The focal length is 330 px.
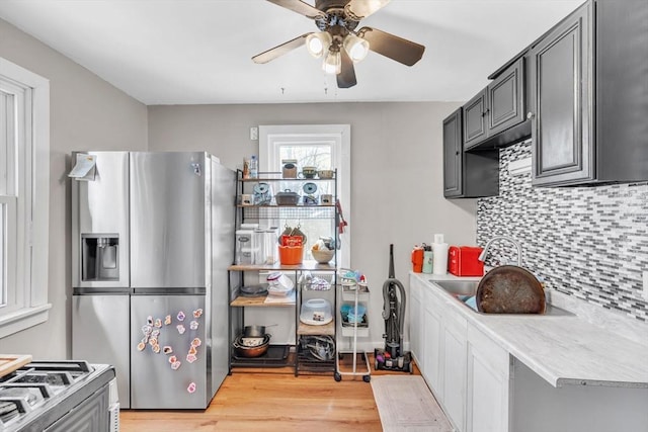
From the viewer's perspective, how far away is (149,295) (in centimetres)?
234

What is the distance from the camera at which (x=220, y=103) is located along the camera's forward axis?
3.28 metres

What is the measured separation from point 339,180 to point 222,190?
1.12m

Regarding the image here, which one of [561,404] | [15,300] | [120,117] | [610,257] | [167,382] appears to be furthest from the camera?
[120,117]

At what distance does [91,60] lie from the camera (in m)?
2.38

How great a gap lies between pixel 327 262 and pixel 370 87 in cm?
158

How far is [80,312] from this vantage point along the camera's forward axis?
7.63ft

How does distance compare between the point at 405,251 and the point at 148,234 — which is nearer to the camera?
the point at 148,234

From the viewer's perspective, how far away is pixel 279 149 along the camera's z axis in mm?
3328

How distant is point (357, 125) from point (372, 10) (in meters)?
1.95

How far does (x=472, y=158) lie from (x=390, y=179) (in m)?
0.76

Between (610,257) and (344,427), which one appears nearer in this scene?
(610,257)

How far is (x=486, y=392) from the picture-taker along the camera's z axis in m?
1.62

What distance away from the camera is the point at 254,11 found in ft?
5.89

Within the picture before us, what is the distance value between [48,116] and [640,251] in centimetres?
336

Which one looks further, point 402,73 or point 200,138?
point 200,138

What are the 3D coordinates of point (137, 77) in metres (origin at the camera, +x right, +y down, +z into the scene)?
(-1.49, -1.11, 2.67)

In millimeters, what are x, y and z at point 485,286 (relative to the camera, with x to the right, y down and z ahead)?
(929, 408, 1923)

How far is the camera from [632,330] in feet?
4.91

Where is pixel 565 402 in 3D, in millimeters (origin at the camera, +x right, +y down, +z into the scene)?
(1026, 792, 1421)

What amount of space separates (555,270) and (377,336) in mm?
1704

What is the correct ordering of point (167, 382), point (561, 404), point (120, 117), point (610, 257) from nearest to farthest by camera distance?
1. point (561, 404)
2. point (610, 257)
3. point (167, 382)
4. point (120, 117)

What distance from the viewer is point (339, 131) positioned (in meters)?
3.25
